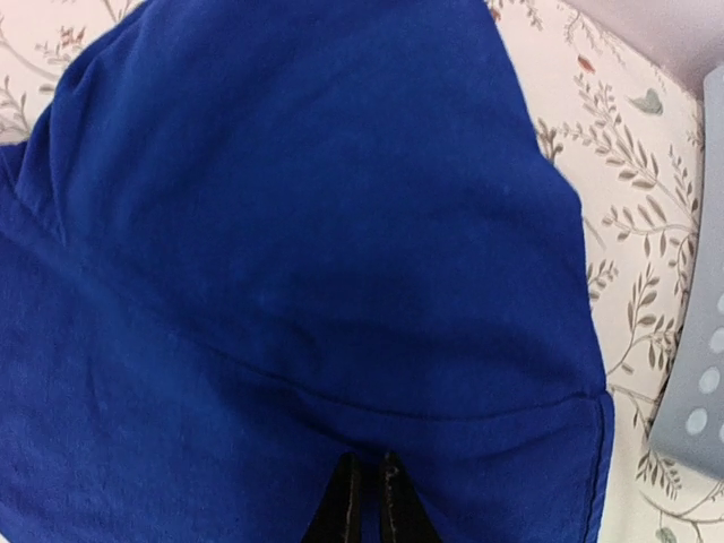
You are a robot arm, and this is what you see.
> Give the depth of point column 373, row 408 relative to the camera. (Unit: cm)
9.3 centimeters
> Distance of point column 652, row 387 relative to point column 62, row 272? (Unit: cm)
19.9 centimeters
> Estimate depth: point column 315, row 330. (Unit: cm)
9.4 centimeters
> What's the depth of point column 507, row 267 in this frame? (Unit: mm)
104 millimeters
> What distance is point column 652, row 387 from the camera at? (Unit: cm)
11.2 centimeters
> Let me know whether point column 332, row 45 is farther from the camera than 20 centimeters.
No
